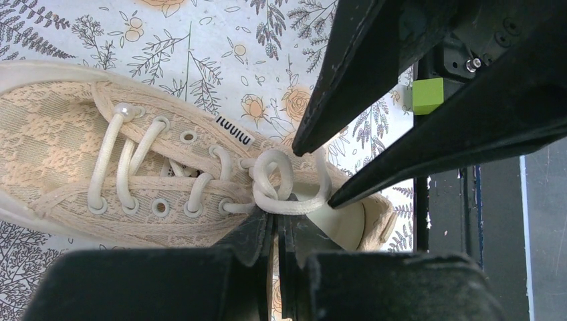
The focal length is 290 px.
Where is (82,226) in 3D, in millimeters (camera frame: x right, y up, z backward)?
(-97, -30, -137)

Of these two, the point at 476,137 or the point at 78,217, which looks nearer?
the point at 476,137

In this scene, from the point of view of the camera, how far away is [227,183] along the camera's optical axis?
13.6cm

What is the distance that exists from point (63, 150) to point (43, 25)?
0.101 meters

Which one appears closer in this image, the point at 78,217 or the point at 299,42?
the point at 78,217

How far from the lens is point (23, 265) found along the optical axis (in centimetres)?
16.7

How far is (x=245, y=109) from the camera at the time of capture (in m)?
0.222

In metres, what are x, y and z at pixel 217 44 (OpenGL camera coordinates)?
(-0.052, 0.093, -0.223)

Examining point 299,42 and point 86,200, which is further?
point 299,42

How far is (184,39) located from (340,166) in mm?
158

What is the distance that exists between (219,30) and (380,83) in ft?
0.532

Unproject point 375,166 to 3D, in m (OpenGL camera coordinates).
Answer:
(0.029, -0.001, -0.092)

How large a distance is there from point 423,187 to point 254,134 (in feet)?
0.593

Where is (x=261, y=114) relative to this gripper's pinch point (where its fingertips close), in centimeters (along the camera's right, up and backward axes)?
(-1.6, 5.7, -7.6)

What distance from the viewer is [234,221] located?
0.137m

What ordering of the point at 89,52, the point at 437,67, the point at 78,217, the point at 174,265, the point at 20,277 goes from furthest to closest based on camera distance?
the point at 437,67 → the point at 89,52 → the point at 20,277 → the point at 78,217 → the point at 174,265

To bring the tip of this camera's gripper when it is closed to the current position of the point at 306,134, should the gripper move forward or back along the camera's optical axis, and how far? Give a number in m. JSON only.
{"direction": "back", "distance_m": 0.035}

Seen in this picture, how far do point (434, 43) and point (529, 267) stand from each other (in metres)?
0.304

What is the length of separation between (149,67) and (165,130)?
8.6cm

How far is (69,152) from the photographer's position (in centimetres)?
15.3

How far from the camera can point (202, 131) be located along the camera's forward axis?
0.500 feet

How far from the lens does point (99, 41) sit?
19.7cm

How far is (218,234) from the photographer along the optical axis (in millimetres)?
137

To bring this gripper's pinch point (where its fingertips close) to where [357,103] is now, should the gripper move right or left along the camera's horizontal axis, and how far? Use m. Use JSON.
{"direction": "right", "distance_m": 0.031}

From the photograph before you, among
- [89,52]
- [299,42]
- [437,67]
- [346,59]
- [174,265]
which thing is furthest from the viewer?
[437,67]

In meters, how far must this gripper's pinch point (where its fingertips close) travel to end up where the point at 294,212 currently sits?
0.040

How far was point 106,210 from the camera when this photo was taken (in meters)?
0.137
